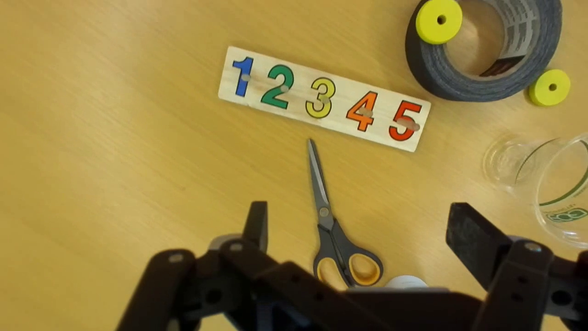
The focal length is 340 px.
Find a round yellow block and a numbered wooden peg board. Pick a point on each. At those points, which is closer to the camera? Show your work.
Round yellow block: pixel (439, 15), depth: about 27.9 cm
Numbered wooden peg board: pixel (285, 88), depth: about 34.8 cm
Comparison: 27.9 < 34.8
Closer: round yellow block
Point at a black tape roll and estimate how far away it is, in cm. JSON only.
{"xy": [515, 70], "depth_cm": 29.7}
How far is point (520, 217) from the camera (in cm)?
37.4
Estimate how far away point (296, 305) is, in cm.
8.2
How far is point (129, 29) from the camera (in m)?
0.350
